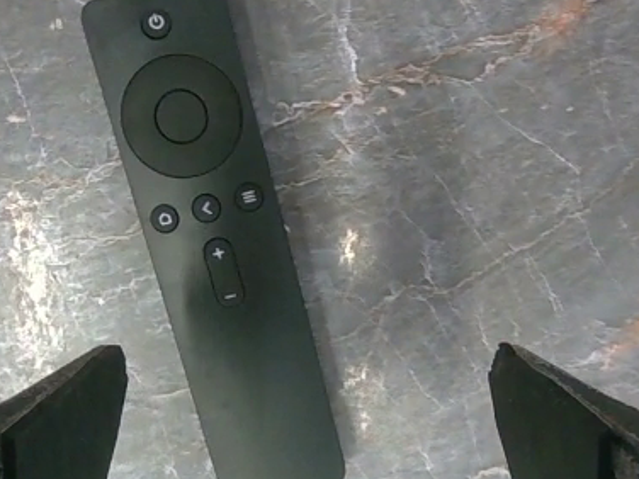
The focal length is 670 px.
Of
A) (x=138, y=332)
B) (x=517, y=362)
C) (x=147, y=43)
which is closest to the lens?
(x=517, y=362)

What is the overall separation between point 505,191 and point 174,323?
106 millimetres

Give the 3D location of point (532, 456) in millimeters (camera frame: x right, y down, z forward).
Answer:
(40, 40, 122)

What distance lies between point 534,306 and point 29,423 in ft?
0.508

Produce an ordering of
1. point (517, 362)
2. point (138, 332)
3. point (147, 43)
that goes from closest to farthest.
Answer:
point (517, 362) < point (147, 43) < point (138, 332)

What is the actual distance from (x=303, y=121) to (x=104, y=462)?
0.108 metres

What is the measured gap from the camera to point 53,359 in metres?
0.198

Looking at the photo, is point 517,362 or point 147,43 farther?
point 147,43

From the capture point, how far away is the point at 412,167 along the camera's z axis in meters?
0.198

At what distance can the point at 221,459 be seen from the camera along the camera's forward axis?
195mm

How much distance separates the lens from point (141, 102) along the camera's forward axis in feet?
0.584

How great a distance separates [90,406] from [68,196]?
3.32 inches

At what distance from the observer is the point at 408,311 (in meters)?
0.204

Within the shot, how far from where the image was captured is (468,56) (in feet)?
0.641

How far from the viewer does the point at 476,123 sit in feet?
0.650

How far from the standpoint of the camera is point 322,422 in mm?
195

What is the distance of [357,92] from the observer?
194mm

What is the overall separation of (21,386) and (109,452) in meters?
0.076

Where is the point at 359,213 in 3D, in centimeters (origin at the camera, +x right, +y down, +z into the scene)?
(1.2, -0.8, 19.9)

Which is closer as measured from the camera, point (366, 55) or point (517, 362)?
point (517, 362)

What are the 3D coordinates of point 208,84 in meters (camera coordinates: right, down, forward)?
(-0.029, -0.041, 0.178)

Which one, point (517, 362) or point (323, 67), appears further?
point (323, 67)

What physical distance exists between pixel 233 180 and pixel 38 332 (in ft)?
0.249
